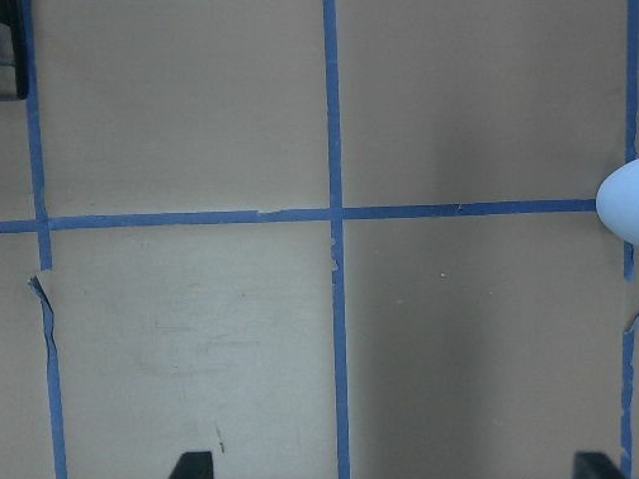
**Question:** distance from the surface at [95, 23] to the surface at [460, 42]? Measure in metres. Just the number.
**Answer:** 0.288

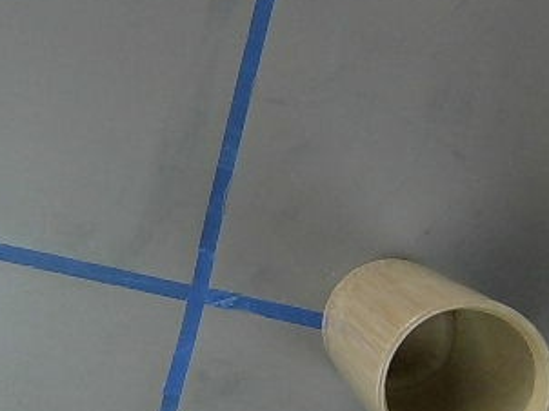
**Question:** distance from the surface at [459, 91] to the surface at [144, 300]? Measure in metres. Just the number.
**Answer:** 0.217

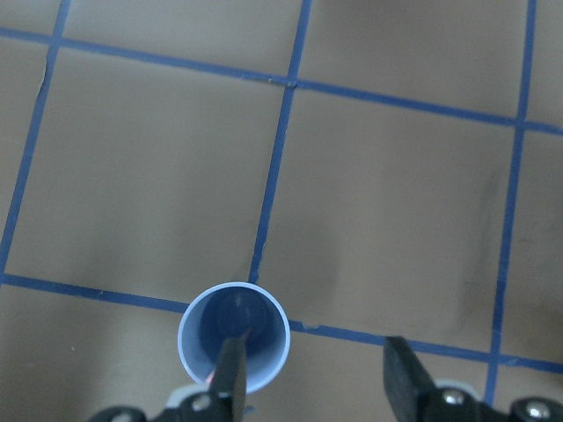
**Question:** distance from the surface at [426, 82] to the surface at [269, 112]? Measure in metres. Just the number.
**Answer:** 0.163

